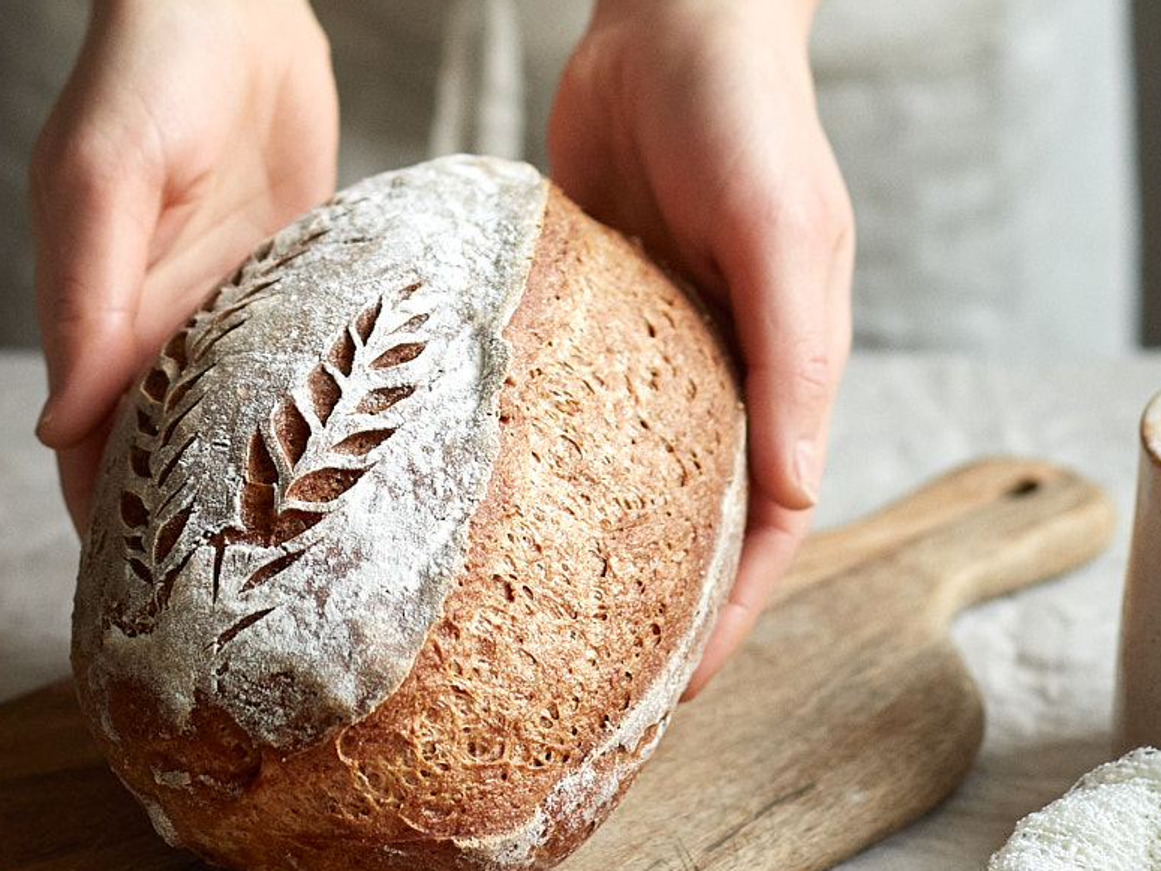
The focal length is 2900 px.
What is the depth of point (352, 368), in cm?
74.8
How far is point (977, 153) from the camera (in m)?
1.236
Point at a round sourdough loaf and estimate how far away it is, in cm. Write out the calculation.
Pixel: (414, 541)
Opposite edges: (244, 868), (577, 213)
Apparent size = √((577 − 244)² + (868 − 213)²) = 735 px
True size ≈ 18.7 cm
Depth = focal length × true size ÷ apparent size = 2900 × 18.7 ÷ 735 = 73.8 cm
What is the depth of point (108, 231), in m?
0.796
